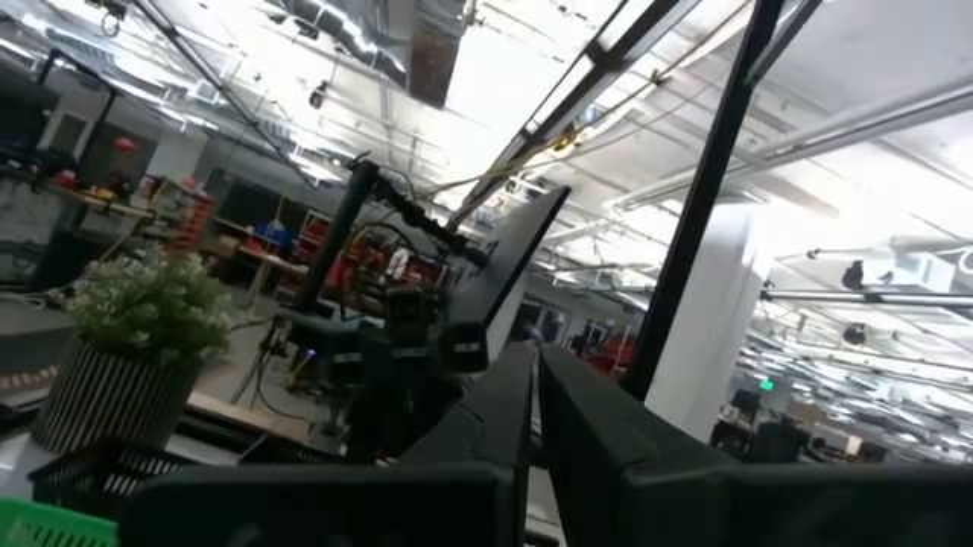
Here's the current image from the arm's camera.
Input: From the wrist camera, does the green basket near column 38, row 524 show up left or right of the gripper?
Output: left
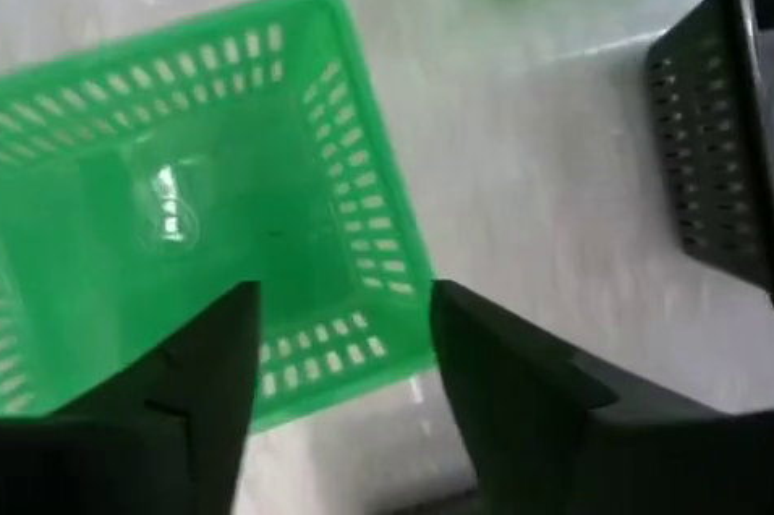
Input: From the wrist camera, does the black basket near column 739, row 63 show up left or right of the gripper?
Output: right
